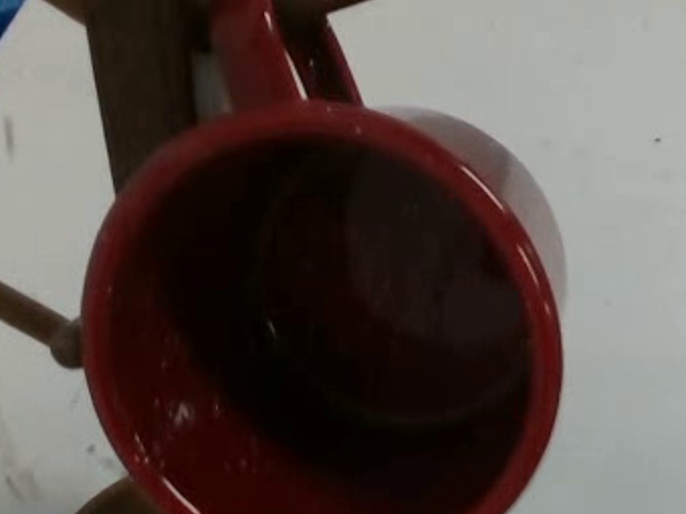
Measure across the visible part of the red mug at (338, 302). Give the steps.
Physical size ~ 9.2 cm
Edges: (117, 198), (557, 406)
Apparent size = sqrt((557 - 117)**2 + (406 - 198)**2) = 487 px
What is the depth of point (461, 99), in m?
0.680
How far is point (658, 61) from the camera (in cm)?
72.4
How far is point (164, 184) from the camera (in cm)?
23.0
